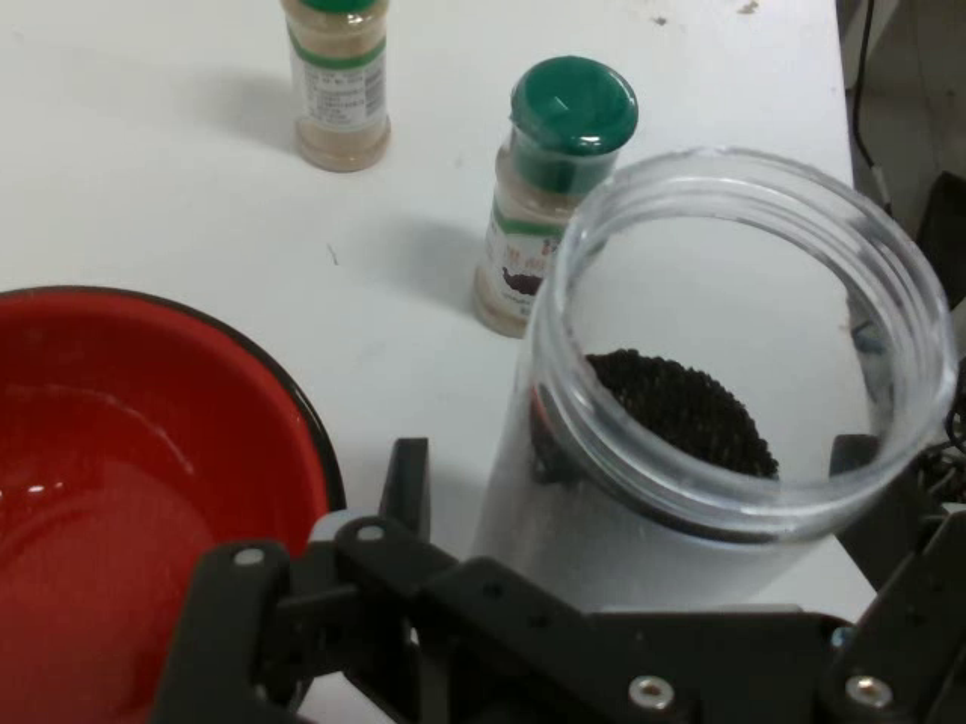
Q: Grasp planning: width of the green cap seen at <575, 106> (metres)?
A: 0.035
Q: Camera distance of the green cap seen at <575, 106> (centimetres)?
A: 26.0
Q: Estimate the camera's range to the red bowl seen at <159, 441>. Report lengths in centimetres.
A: 28.3
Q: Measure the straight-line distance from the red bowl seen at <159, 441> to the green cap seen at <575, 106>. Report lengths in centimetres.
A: 16.1
